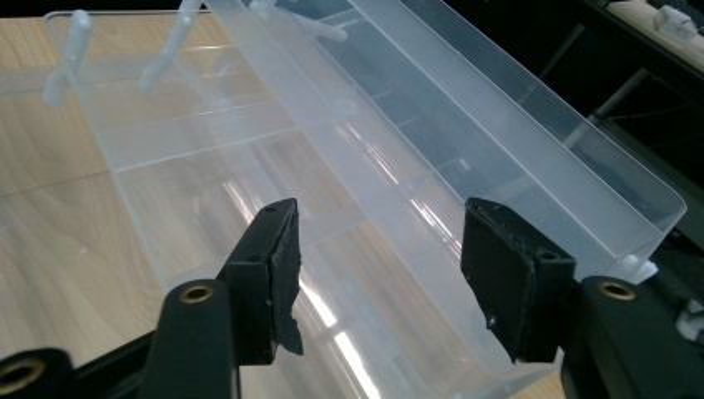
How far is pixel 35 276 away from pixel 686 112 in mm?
1851

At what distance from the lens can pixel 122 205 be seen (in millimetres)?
301

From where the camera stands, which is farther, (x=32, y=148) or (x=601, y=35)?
(x=601, y=35)

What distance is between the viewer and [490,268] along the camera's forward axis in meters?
0.085

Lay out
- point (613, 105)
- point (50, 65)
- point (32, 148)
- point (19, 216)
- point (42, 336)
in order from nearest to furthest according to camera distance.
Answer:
1. point (42, 336)
2. point (19, 216)
3. point (32, 148)
4. point (50, 65)
5. point (613, 105)

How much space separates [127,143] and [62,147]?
52mm

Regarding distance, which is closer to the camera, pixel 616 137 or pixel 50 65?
pixel 50 65

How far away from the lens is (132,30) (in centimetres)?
43.2

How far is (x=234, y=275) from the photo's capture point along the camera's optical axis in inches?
2.74

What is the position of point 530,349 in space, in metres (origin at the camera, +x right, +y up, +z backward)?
(0.037, -0.031, -0.074)

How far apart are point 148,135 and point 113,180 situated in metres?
0.054

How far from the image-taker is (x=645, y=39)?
778 millimetres

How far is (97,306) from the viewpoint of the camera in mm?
252

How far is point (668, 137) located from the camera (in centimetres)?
139.5

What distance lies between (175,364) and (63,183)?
0.329 m

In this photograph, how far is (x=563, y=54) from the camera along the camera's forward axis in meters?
1.651

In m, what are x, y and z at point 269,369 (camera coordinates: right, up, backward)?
(-0.059, -0.123, -0.260)

